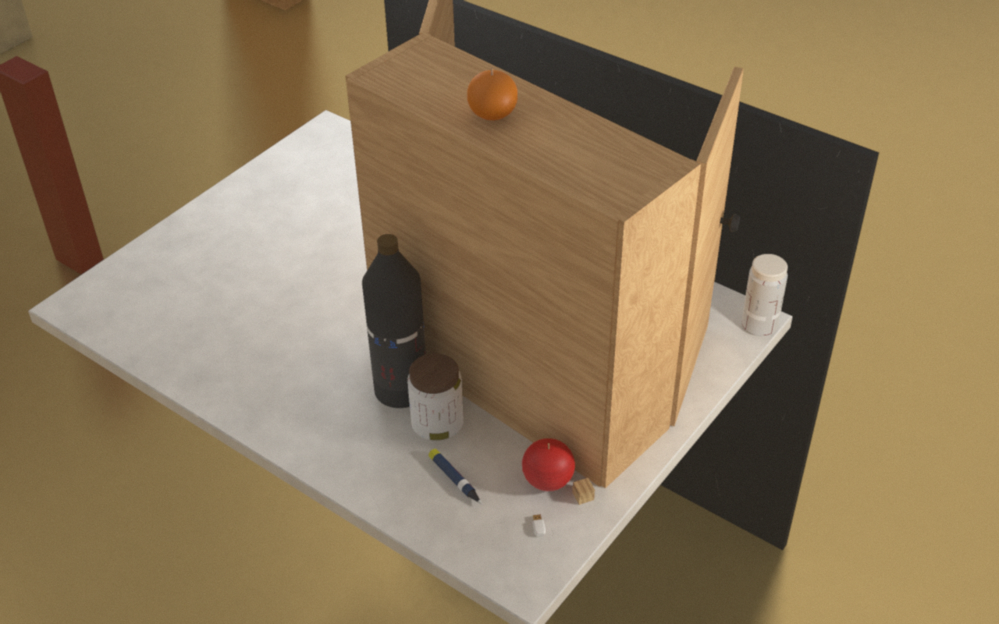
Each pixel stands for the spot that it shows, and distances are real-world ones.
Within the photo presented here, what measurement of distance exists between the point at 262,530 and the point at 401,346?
1.198 metres

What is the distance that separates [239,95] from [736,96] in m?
2.834

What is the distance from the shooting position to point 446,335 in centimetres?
196.0

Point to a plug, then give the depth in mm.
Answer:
(538, 526), 1820 mm

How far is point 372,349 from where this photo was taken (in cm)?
194.2

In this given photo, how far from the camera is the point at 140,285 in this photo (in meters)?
2.231

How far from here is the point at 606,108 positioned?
2.447 metres

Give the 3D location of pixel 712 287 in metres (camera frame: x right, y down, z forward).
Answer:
(0.347, -0.040, 2.055)

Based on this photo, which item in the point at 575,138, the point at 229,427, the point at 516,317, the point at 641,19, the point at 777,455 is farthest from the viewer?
the point at 641,19

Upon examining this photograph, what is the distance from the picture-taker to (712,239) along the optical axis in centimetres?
188.9

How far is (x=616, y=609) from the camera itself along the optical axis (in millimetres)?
2774

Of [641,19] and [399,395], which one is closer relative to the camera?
[399,395]

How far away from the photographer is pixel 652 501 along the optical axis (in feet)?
9.817

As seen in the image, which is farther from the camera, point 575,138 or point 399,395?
point 399,395

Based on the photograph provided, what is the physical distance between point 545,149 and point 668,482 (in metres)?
1.528

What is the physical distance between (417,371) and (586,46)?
0.838 meters

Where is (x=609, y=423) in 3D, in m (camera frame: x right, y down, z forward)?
(0.157, 0.159, 1.785)

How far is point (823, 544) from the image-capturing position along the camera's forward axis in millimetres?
2895
